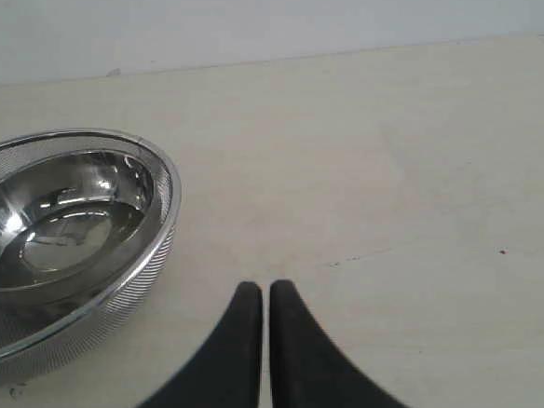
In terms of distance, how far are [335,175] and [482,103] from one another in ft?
0.698

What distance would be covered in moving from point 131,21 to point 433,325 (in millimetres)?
550

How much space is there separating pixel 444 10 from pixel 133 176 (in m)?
0.510

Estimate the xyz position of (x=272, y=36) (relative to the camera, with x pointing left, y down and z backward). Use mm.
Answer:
(-1, -238, -648)

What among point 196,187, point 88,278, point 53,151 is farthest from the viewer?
point 196,187

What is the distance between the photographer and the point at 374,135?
490mm

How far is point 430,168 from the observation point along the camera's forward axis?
0.437 meters

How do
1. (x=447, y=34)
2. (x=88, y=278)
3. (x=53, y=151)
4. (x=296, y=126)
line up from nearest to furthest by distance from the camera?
(x=88, y=278) → (x=53, y=151) → (x=296, y=126) → (x=447, y=34)

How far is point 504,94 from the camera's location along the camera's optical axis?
1.754ft

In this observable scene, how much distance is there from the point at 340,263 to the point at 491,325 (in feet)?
0.352

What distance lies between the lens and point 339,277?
34.1 cm

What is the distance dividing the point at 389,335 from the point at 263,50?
48.4 centimetres

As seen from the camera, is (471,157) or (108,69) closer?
(471,157)

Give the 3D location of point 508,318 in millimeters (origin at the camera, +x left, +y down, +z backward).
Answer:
(-152, 74, -303)

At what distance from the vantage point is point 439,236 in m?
0.366

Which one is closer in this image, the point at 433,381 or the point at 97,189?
the point at 433,381

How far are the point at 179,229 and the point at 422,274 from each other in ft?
0.658

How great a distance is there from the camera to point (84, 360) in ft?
0.997

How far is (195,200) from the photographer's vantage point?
0.427 meters

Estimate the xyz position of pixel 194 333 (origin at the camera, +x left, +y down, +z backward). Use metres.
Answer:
(0.052, 0.087, -0.313)

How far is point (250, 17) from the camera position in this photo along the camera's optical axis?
62.8 centimetres

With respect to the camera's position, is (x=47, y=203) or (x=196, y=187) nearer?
(x=47, y=203)

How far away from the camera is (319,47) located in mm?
661
